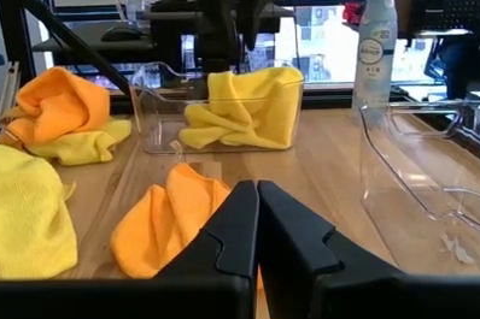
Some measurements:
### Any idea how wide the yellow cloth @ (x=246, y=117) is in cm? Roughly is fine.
11

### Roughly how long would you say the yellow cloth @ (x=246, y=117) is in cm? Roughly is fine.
17

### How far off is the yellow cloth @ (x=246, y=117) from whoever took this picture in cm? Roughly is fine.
59

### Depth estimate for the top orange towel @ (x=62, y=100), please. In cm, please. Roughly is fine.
59

